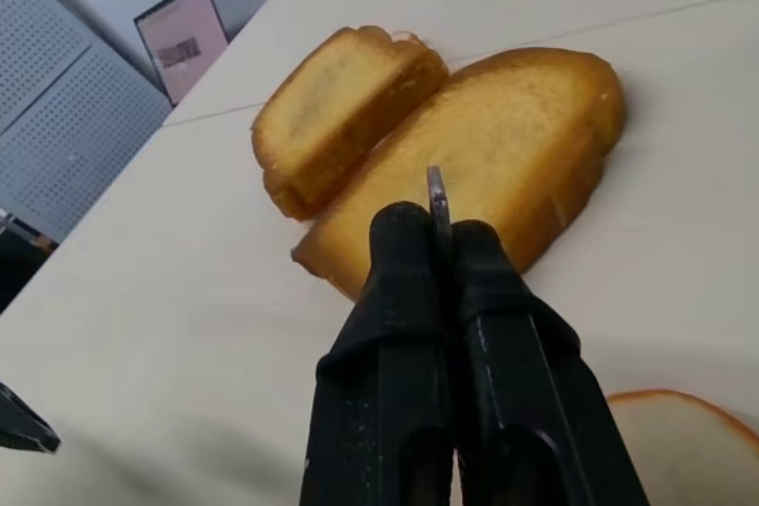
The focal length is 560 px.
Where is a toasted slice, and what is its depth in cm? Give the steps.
Position in the image: (362, 79)
Edge pixels: (264, 184), (403, 40)
Apparent size = √((403 - 264)² + (184 - 40)²) = 200 px
Actual size ≈ 10.8 cm
Depth = focal length × actual size / apparent size = 560 × 10.8 / 200 = 30.2 cm
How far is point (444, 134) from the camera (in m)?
0.25
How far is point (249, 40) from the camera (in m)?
0.65
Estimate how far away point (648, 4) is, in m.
0.25
